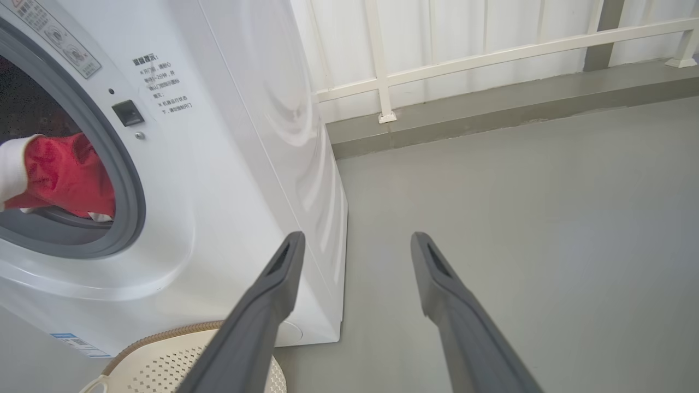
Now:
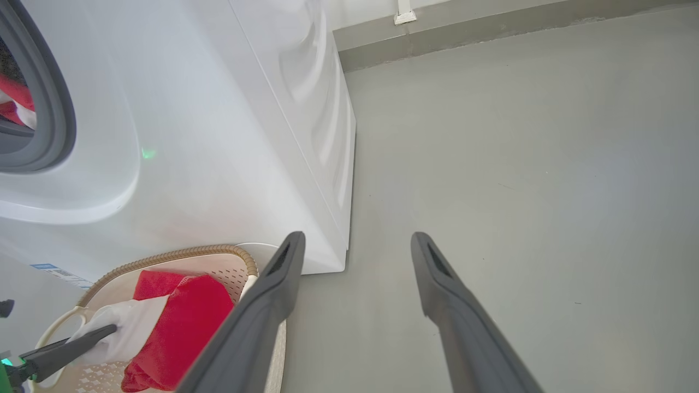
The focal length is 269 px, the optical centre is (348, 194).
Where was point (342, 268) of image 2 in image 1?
[336, 339]
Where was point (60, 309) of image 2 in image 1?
[64, 380]
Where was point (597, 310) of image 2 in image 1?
[549, 372]
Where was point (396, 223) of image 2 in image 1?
[383, 296]
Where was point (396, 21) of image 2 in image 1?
[380, 120]
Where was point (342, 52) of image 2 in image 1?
[335, 145]
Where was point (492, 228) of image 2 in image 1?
hidden
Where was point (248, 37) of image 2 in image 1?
[279, 177]
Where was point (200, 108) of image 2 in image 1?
[245, 223]
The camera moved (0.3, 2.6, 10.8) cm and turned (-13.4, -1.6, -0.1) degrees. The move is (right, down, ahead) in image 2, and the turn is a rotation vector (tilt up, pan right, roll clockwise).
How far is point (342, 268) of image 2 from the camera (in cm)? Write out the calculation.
Match in image 1: (336, 339)
Lens distortion: small
Corrected for the turn = (336, 339) rotated by (13.4, 1.6, 0.1) degrees = (344, 266)
Parallax in x = 344 - 342 = 2 px, too small to triangulate
Depth ≈ 41.1 cm
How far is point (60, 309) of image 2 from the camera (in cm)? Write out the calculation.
Match in image 1: (64, 380)
Lens distortion: too large to triangulate
Depth ≈ 55.0 cm
